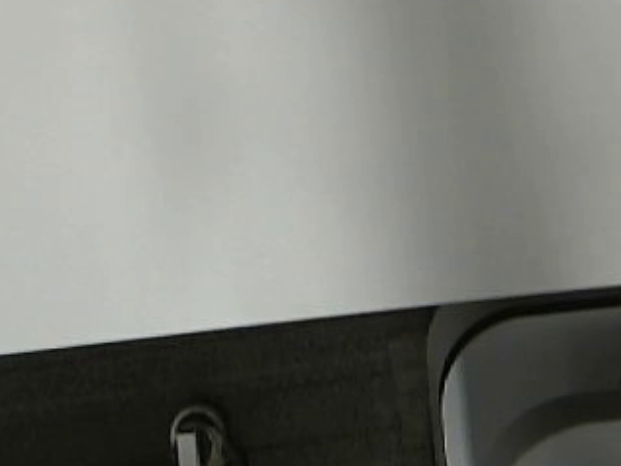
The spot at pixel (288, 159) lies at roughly 0.284 m from the camera.
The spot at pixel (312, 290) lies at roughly 0.292 m from the camera.
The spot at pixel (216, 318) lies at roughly 0.295 m from the camera.
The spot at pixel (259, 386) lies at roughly 1.113 m from the camera.
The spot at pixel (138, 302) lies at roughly 0.293 m from the camera.
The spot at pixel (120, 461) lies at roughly 1.136 m from the camera.
